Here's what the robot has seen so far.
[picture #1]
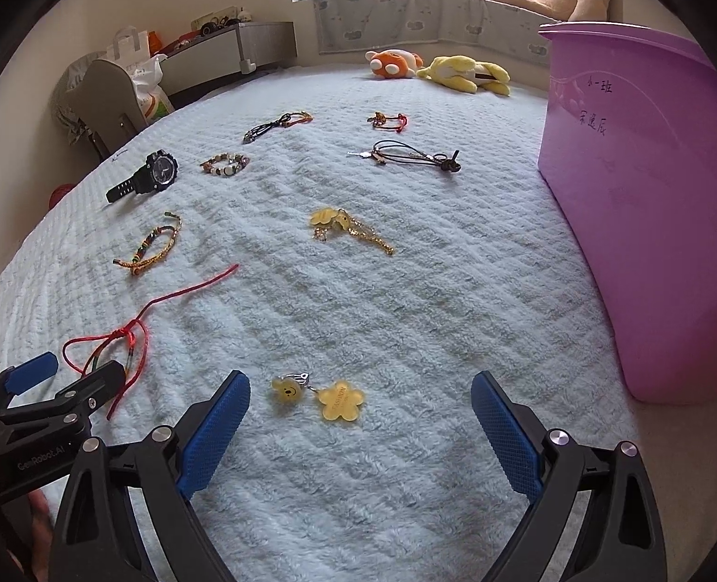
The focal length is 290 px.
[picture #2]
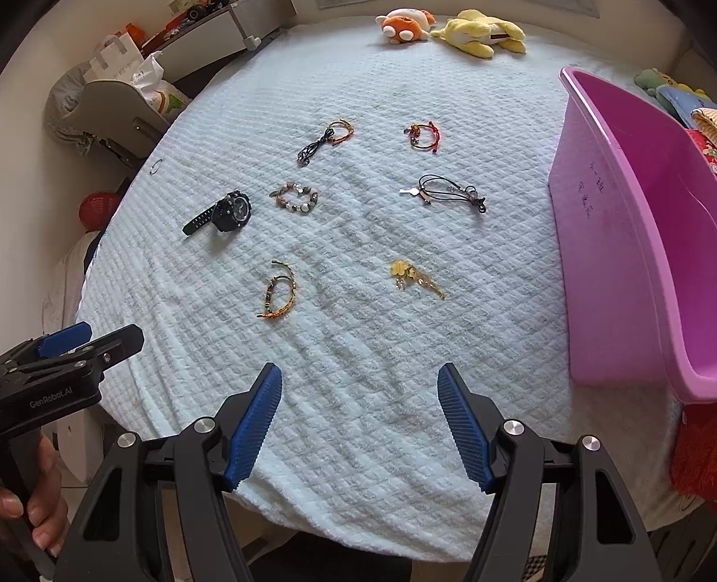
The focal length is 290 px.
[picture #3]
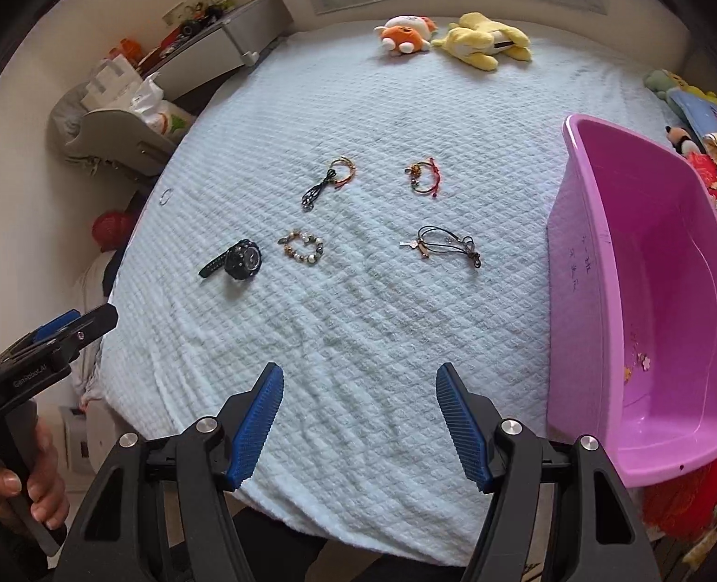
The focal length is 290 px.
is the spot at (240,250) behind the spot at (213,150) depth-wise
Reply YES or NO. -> NO.
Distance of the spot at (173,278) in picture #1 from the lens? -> 17.3 centimeters.
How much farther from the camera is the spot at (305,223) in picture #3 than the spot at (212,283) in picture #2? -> 8.3 centimeters.
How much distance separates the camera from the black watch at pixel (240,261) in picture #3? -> 42.4 centimeters.
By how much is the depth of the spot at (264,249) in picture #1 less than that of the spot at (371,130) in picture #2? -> 24.5 centimeters.
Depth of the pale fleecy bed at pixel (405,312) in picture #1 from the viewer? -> 14.9 centimeters.
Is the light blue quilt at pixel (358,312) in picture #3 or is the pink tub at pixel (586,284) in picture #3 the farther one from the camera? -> The light blue quilt.
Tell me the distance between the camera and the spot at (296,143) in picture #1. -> 30.4 centimeters.
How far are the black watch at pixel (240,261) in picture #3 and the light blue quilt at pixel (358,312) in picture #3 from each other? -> 20.6 centimeters.
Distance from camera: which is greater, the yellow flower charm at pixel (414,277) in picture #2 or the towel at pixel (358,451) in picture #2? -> The yellow flower charm.
